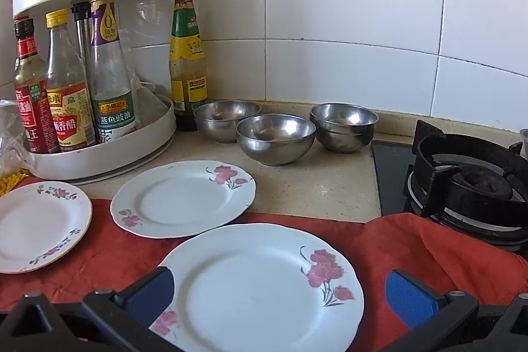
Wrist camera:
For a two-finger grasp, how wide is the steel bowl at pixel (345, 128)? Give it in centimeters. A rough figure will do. 9 cm
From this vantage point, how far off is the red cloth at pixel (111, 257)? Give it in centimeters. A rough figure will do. 30 cm
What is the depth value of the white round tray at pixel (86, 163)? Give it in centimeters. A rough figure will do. 41 cm
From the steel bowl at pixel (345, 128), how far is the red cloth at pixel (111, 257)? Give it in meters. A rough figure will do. 0.36 m
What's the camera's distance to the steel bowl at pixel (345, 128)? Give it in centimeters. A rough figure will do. 46 cm
